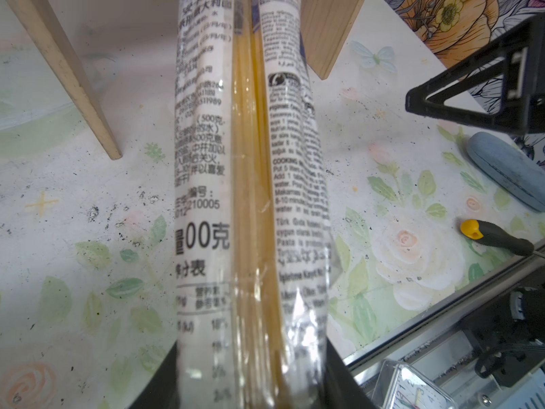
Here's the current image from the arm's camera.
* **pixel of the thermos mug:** Not found.
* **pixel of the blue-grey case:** (514, 173)
